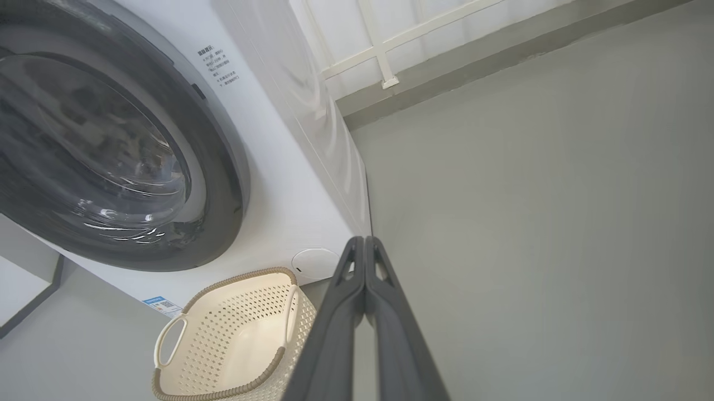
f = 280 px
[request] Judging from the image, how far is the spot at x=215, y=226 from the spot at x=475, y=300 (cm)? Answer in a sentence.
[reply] The 3D distance between the spot at x=215, y=226 and the spot at x=475, y=300 comes to 48.8cm.
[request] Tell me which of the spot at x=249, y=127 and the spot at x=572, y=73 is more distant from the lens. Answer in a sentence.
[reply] Between the spot at x=249, y=127 and the spot at x=572, y=73, the more distant from the lens is the spot at x=572, y=73.
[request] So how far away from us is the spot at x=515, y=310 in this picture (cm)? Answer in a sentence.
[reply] The estimated depth of the spot at x=515, y=310 from the camera is 46.1cm.
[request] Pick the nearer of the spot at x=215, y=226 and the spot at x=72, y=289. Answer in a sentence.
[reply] Of the spot at x=215, y=226 and the spot at x=72, y=289, the one in front from the camera's view is the spot at x=215, y=226.
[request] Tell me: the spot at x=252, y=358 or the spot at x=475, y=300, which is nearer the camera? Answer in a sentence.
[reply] Of the spot at x=252, y=358 and the spot at x=475, y=300, the lower depth value goes to the spot at x=475, y=300.
